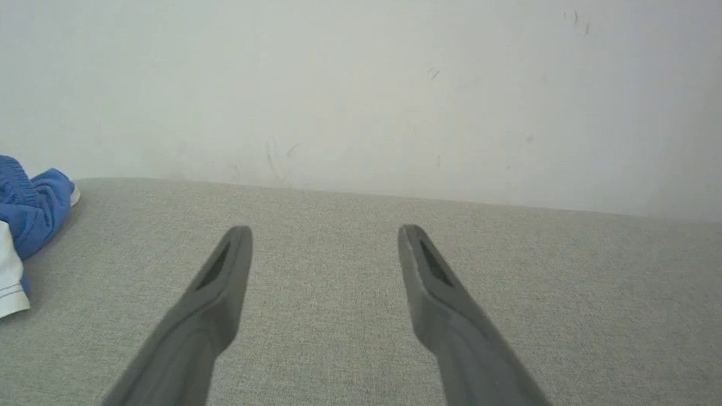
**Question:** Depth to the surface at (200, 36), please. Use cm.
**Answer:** 50.6 centimeters.

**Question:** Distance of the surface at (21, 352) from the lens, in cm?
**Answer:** 23.1 centimeters.

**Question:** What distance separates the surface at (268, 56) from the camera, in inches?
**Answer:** 20.4 inches.

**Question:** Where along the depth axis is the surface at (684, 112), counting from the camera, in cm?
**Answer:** 53.2 centimeters.

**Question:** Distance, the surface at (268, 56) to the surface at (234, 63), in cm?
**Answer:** 5.1 centimeters.

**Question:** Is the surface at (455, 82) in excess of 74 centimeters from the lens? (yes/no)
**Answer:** No.

